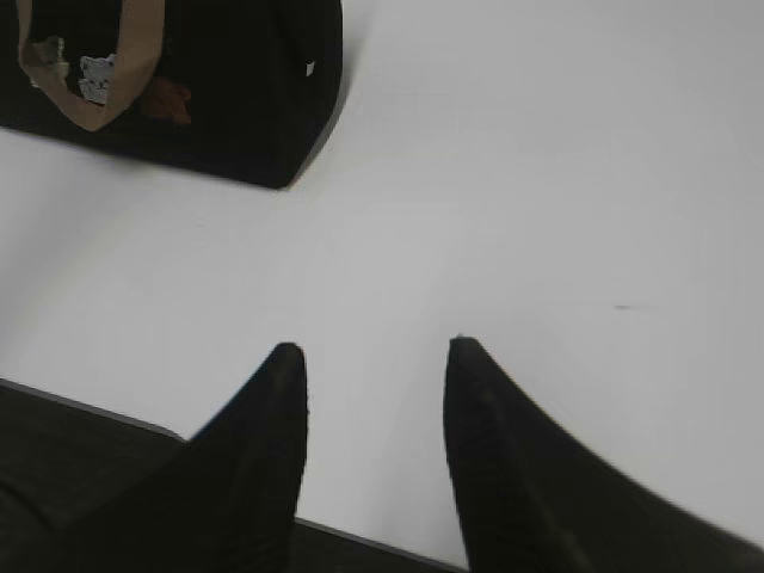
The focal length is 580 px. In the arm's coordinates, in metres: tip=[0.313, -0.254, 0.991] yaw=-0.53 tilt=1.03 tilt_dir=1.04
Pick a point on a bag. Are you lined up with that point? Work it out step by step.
Bag: at (239, 84)
Going straight down, the gripper lands at: (366, 559)
Gap right in the picture ≈ -0.085 m
Gap up in the picture ≈ 0.267 m
Picture right, in the arm's axes = (cos(yaw), sin(yaw)) = (cos(-0.53), sin(-0.53)) = (0.863, -0.506)
Picture up, in the arm's axes = (-sin(yaw), cos(yaw)) = (0.506, 0.863)
Move = gap right × picture right + gap up × picture up = -0.085 × (0.863, -0.506) + 0.267 × (0.506, 0.863) = (0.062, 0.273) m
New position = tip + move = (0.313, -0.254) + (0.062, 0.273) = (0.375, 0.019) m
Length of the move = √(0.062² + 0.273²) = 0.280 m
Lined up (within 0.02 m)? 0.280 ≥ 0.02, so no
